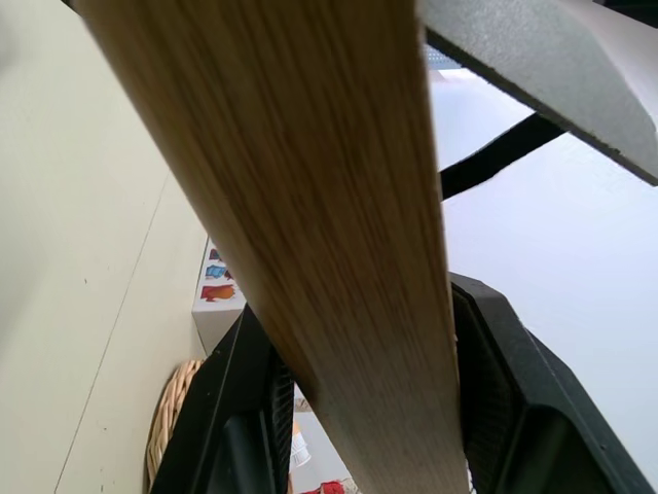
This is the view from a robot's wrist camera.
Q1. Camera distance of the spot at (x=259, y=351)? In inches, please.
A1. The spot at (x=259, y=351) sits about 2.6 in away.

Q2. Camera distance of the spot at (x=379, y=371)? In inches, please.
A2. The spot at (x=379, y=371) sits about 2.5 in away.

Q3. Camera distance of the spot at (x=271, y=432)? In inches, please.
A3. The spot at (x=271, y=432) sits about 2.4 in away.

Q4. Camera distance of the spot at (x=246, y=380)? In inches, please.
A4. The spot at (x=246, y=380) sits about 2.4 in away.

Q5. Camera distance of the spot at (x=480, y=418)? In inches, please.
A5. The spot at (x=480, y=418) sits about 2.5 in away.

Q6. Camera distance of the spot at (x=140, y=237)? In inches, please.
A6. The spot at (x=140, y=237) sits about 14.0 in away.

